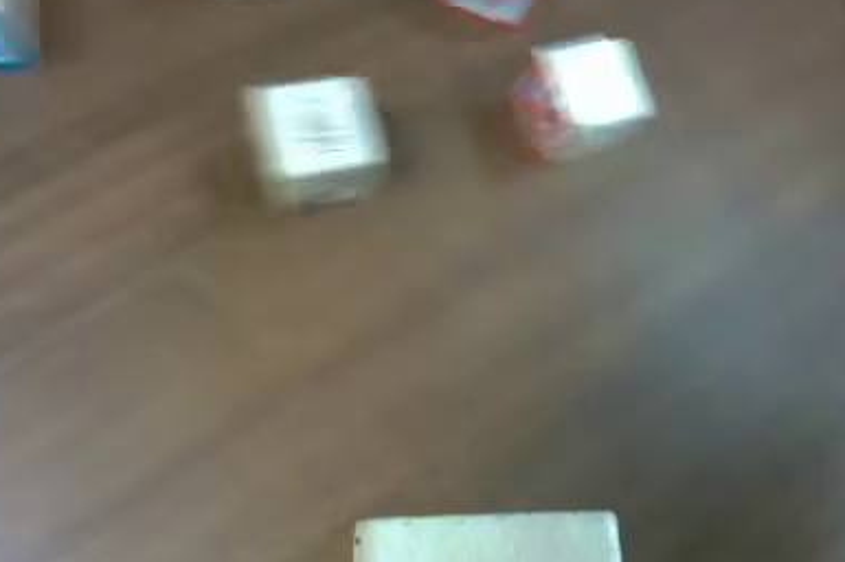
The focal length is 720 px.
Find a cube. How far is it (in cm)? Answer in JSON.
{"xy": [580, 99], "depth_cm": 24.2}
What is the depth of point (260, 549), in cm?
22.3
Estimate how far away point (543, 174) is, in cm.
26.7
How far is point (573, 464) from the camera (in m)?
0.25
